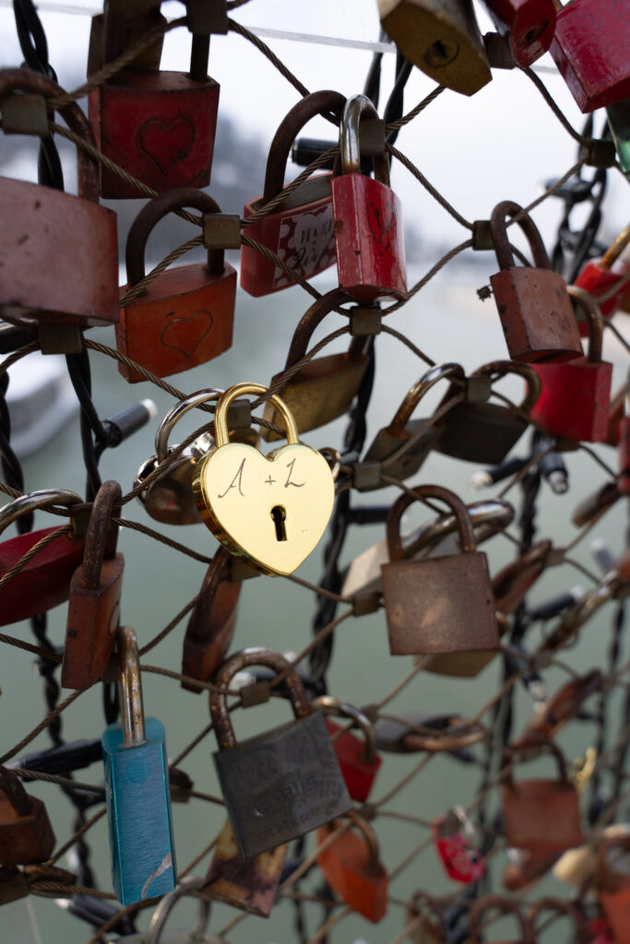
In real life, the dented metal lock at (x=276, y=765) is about 0.07 m long.
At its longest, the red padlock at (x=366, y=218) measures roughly 0.06 m.
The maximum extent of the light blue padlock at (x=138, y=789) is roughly 0.08 m.
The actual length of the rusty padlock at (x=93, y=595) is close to 0.06 m.
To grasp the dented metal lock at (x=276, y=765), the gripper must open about 0.04 m.
